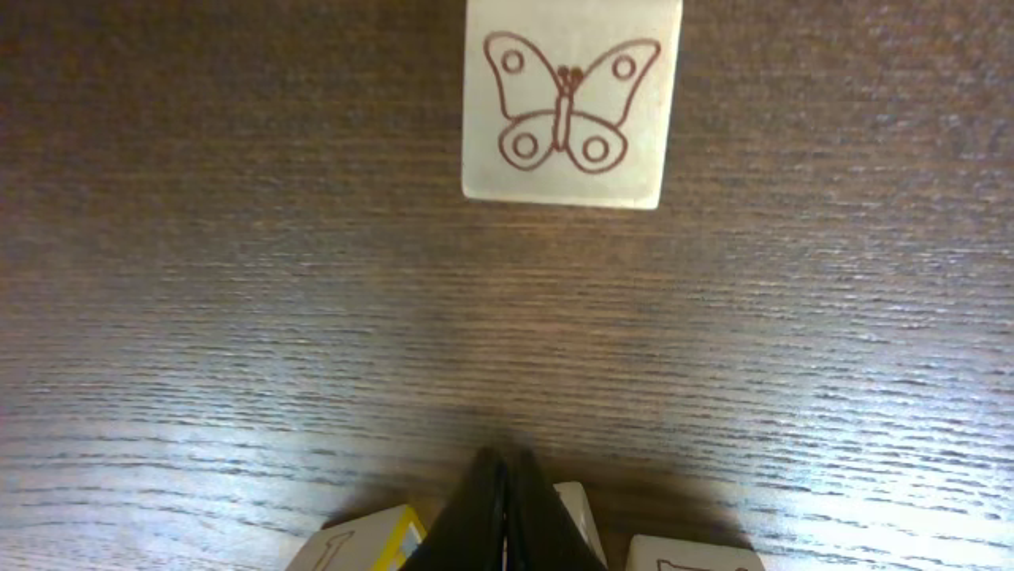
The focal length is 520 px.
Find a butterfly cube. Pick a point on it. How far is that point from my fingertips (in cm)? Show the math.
Where the fingertips would meet: at (501, 472), depth ≈ 9.5 cm
Butterfly cube: at (567, 57), depth ≈ 7.4 cm
Ahead = object depth − fingertip depth = 7.4 − 9.5 = -2.1 cm
Right of the fingertips ≈ 1.0 cm
Down from the fingertips ≈ -6.7 cm
Total distance = √(ahead² + right² + down²) = √((-2.1)² + 1.0² + (-6.7)²) = 7.1 cm
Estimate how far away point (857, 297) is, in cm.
10.4
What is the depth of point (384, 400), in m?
0.128
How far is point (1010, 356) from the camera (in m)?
0.101
